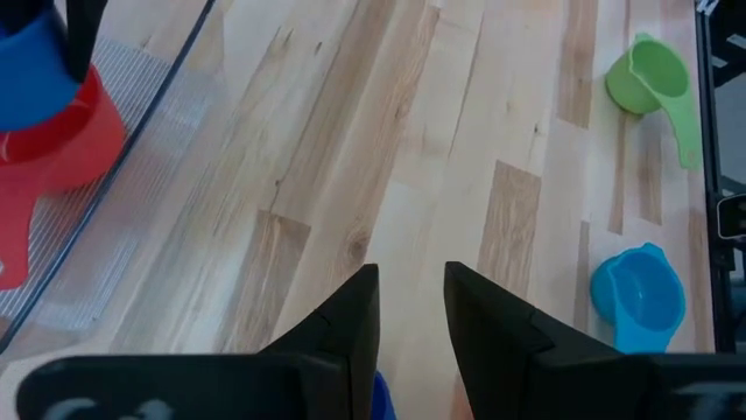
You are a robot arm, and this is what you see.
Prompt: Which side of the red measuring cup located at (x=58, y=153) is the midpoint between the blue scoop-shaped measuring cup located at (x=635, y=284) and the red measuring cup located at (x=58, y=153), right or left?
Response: Right.

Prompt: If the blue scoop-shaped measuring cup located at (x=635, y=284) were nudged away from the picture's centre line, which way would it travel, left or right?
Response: Right.

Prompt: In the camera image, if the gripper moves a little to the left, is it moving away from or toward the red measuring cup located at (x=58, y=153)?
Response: Toward.

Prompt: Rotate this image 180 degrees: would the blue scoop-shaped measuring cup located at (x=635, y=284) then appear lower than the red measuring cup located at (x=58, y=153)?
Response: No.

